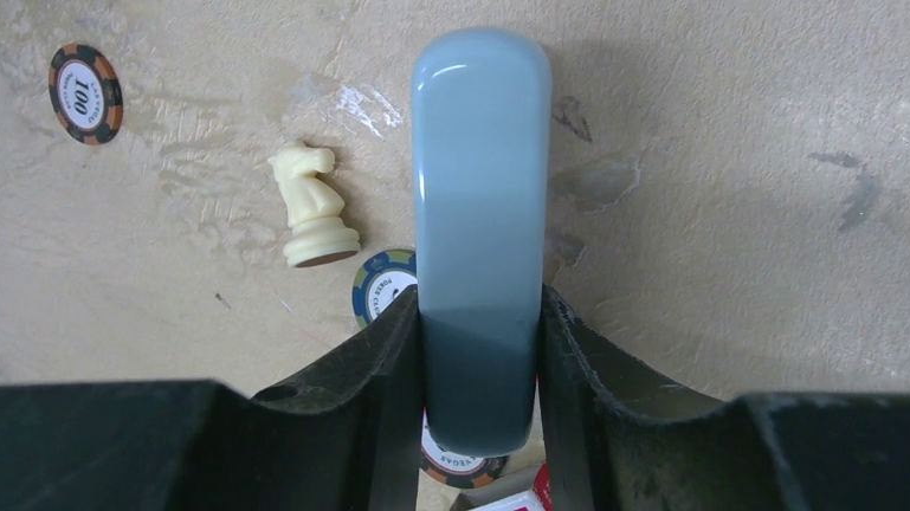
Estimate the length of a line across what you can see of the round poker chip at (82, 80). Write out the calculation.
Actual span ≈ 3.9 cm
Edge pixels: (73, 44), (98, 143)
Apparent span = √((98 - 73)² + (143 - 44)²) = 102 px
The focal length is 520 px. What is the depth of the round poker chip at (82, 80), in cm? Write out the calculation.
Distance from the camera = focal length · actual span / apparent span = 520 · 3.9 / 102 = 19.9 cm
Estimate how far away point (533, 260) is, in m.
0.107
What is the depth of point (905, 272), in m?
0.121
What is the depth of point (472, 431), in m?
0.119
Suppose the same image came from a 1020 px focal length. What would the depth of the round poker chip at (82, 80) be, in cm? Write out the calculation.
Distance from the camera = focal length · actual span / apparent span = 1020 · 3.9 / 102 = 39.0 cm
